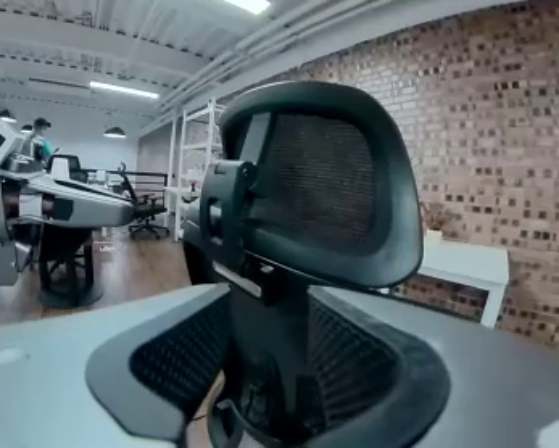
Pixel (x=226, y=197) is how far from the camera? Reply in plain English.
The distance between the lens and pixel (x=226, y=197) is 226mm.

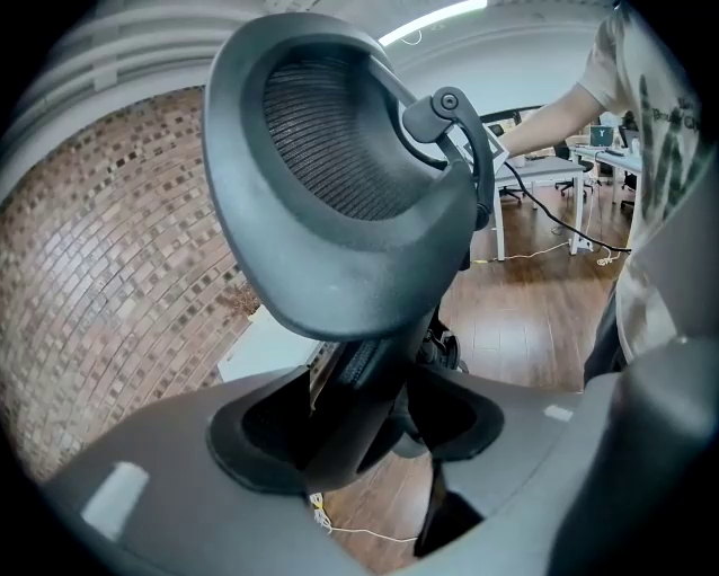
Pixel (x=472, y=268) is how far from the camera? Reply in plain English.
The distance between the lens and pixel (x=472, y=268) is 1439mm.

